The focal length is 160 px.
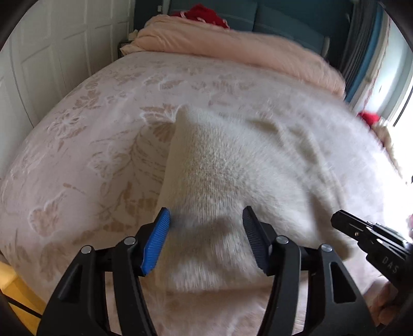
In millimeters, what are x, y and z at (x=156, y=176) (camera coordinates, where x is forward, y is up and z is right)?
(221, -11, -67)

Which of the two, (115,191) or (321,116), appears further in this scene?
(321,116)

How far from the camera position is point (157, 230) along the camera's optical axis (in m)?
0.088

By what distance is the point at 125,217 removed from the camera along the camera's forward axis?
17.5 centimetres

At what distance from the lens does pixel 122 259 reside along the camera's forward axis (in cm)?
5.7

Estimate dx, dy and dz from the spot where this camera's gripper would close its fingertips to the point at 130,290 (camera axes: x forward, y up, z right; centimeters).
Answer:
(-8.9, -1.0, -2.7)

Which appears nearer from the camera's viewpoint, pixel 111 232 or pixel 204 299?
pixel 204 299

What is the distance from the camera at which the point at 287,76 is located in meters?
0.817

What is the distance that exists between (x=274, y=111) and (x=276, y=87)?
276 millimetres

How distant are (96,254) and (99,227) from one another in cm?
12.7

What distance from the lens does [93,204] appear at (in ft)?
0.574

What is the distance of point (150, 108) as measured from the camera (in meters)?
0.325

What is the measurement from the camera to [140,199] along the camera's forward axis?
0.638 feet

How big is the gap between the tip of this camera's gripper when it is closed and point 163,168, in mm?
123

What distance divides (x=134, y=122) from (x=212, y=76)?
1.216ft

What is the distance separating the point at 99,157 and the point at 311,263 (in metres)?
0.290

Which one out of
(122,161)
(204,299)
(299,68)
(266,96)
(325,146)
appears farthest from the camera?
(299,68)

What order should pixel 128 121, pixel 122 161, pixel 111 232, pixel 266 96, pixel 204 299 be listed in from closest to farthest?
1. pixel 204 299
2. pixel 111 232
3. pixel 122 161
4. pixel 128 121
5. pixel 266 96

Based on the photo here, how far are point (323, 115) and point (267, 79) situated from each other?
0.307 meters

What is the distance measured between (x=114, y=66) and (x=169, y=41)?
0.351 metres

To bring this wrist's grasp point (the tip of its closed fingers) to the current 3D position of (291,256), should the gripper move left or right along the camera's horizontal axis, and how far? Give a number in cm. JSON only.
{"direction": "right", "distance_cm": 4.1}

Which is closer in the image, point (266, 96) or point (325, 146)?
point (325, 146)

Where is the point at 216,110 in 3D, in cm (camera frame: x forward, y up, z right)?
(35.7, 13.8, 2.8)

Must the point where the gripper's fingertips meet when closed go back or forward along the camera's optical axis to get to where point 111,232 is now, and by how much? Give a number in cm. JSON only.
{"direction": "forward", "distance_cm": 2.9}

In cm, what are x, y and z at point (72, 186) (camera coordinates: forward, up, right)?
(18.1, -2.7, -20.2)

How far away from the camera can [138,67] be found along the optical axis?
1.652ft

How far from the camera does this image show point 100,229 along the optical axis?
6.19 inches
